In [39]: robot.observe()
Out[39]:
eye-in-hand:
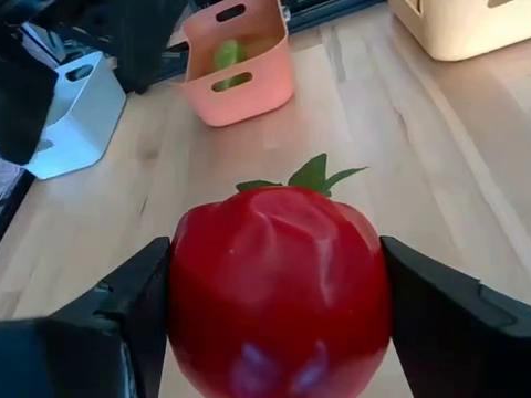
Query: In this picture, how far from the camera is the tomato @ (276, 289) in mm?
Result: Maybe 77 mm.
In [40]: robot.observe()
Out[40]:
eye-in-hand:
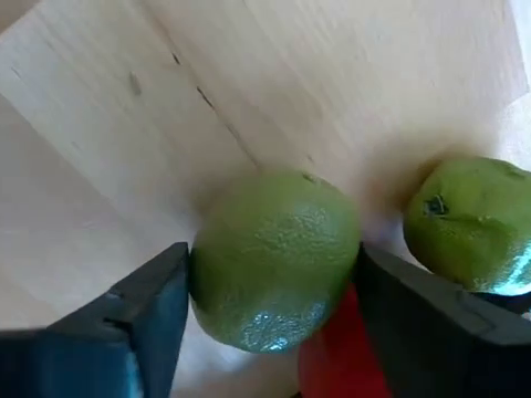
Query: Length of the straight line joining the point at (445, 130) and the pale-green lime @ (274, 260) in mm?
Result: Estimated: 86 mm.
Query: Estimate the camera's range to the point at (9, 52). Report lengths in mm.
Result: Approximately 92 mm.
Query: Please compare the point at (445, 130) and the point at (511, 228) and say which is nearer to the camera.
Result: It looks like the point at (511, 228) is nearer.
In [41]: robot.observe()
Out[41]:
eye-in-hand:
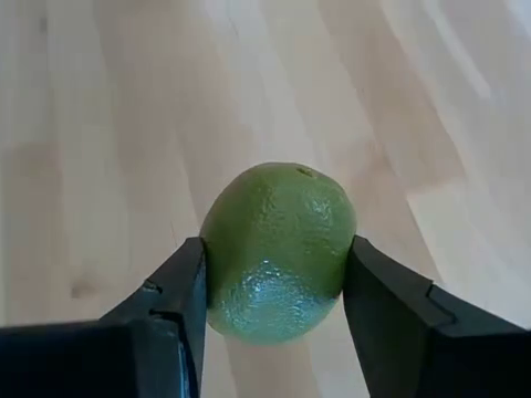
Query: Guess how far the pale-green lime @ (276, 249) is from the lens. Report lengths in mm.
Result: Looks like 91 mm.
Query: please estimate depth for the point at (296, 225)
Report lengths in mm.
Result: That's 92 mm.
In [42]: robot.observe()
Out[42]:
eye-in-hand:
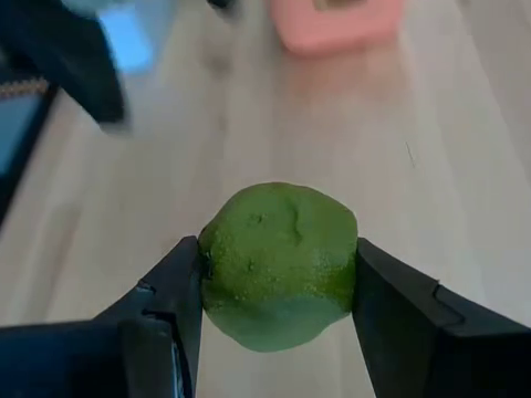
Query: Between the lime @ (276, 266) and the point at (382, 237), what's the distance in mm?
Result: About 200 mm apart.
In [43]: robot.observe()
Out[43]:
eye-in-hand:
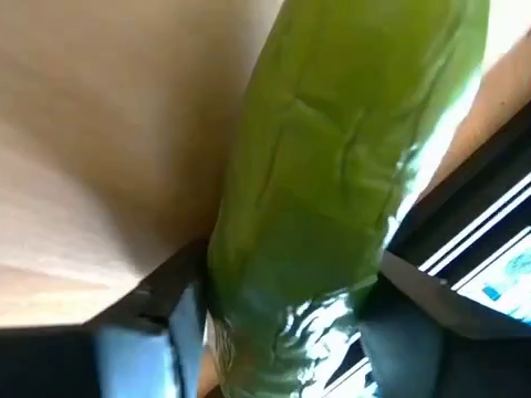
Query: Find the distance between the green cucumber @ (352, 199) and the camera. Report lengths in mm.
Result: Somewhere near 69 mm.
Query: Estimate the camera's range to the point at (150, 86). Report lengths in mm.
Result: 71 mm or so.
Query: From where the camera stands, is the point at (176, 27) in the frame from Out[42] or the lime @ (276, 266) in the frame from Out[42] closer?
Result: The lime @ (276, 266) in the frame from Out[42] is closest.
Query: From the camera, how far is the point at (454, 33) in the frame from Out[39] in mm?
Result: Roughly 365 mm from the viewpoint.
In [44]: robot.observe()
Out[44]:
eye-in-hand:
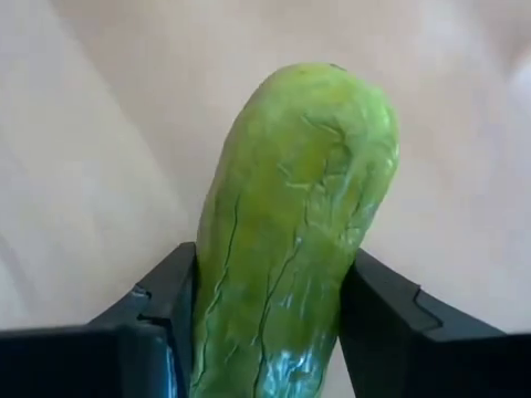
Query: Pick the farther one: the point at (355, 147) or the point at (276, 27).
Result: It's the point at (276, 27).
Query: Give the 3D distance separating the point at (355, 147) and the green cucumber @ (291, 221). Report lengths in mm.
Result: I'd say 21 mm.
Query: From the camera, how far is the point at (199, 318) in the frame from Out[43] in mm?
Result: That's 87 mm.
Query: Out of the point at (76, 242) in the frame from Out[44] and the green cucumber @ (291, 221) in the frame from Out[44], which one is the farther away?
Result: The point at (76, 242) in the frame from Out[44], by depth.
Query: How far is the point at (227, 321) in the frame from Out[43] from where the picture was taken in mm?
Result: Depth: 87 mm.
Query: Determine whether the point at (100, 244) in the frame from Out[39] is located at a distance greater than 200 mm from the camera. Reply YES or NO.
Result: YES
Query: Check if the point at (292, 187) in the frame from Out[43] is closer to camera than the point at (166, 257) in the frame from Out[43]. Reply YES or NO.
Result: YES
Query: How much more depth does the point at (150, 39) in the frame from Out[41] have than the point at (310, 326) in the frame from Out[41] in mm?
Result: Roughly 200 mm.
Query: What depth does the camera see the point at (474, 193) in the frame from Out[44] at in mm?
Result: About 140 mm.
